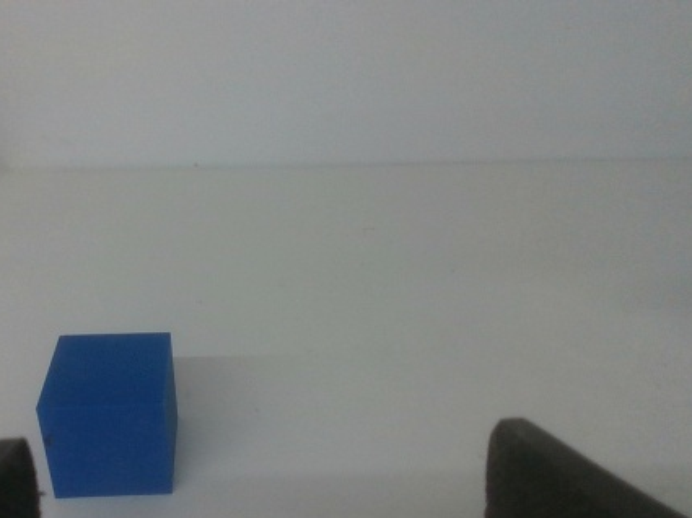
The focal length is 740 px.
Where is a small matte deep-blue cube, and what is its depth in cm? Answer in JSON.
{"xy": [108, 414], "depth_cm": 29.9}
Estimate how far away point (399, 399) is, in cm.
36.9
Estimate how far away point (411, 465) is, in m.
0.33
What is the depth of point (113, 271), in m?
0.49
